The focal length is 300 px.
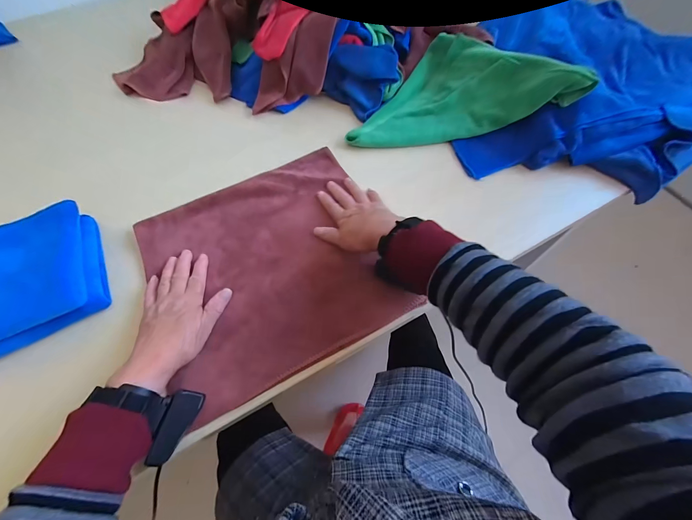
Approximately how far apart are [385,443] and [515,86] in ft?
1.988

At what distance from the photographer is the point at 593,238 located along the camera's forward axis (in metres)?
1.391

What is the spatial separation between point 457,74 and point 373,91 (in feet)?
0.540

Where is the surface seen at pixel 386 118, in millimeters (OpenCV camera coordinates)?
(75, -265, 554)

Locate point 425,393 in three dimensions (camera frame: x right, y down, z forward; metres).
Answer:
(0.144, 0.241, 0.534)

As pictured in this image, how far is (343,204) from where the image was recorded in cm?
44.8

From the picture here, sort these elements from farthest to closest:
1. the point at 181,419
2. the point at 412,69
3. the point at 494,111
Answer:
the point at 412,69
the point at 494,111
the point at 181,419

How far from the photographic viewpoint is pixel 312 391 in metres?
1.007

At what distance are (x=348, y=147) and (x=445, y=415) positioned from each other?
49.4 centimetres

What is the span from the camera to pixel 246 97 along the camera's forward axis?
0.614 m

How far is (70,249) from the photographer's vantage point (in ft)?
1.304

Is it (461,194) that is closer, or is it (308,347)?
(308,347)

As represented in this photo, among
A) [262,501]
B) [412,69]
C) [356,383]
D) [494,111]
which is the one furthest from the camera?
[356,383]

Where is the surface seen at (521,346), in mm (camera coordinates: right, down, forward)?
(127, 63, 214)

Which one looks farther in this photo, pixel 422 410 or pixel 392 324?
pixel 422 410

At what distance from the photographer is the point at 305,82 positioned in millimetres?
574

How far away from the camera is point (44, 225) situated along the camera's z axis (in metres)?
0.403

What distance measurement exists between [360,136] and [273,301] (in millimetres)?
326

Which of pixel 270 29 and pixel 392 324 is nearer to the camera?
pixel 392 324

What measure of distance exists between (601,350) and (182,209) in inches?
20.61

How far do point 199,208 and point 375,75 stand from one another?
1.344ft

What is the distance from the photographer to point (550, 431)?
7.29 inches

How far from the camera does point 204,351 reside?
1.178 ft
